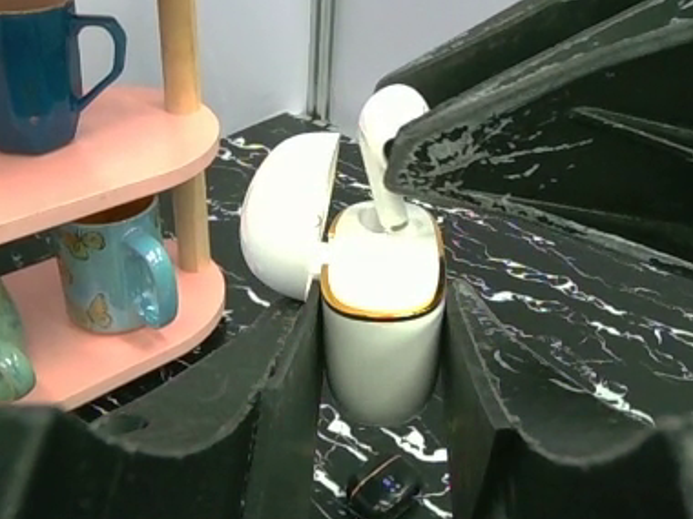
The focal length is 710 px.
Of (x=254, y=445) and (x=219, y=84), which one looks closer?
(x=254, y=445)

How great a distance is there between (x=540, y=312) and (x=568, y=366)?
7.9 cm

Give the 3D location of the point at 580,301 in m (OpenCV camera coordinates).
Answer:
(0.248, 0.044, 0.743)

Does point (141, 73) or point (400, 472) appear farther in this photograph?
point (141, 73)

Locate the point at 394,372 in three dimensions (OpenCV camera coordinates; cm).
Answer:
(0.8, 1.9, 12.3)

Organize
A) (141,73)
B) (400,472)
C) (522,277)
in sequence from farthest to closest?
(141,73)
(522,277)
(400,472)

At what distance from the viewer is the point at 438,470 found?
56.4 cm

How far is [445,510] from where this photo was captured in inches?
21.02

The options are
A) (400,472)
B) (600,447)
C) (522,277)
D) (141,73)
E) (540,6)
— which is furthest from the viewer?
(141,73)

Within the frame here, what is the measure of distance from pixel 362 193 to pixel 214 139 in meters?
0.347

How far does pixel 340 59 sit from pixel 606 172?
970mm

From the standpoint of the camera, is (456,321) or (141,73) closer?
(456,321)

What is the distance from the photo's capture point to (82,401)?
0.577 m

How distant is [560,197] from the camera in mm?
139

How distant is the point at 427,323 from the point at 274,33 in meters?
0.940

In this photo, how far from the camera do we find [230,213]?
844 mm

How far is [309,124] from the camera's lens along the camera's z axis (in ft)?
3.461

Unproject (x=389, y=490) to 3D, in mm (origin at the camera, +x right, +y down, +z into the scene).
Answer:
(32, 167, 528)

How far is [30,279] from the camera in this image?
0.679 m

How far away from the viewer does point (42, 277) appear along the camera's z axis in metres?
0.682

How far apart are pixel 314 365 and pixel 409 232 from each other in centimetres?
3.2

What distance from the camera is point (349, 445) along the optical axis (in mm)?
580
